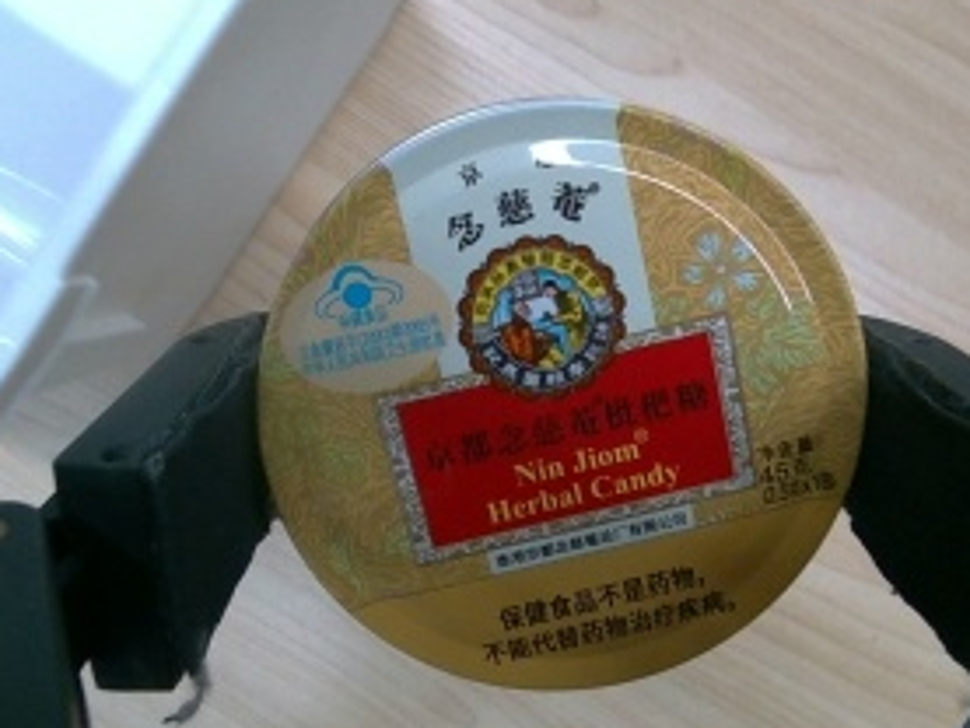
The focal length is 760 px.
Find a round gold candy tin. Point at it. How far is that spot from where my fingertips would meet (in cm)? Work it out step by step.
Where the fingertips would meet: at (549, 362), depth ≈ 11.2 cm
Round gold candy tin: at (565, 390), depth ≈ 7.4 cm
Ahead = object depth − fingertip depth = 7.4 − 11.2 = -3.8 cm
Right of the fingertips ≈ -0.1 cm
Down from the fingertips ≈ 0.0 cm
Distance = √(ahead² + right² + down²) = √((-3.8)² + (-0.1)² + 0.0²) = 3.8 cm
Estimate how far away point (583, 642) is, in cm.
7.8
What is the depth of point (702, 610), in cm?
7.8
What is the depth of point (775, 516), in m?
0.08
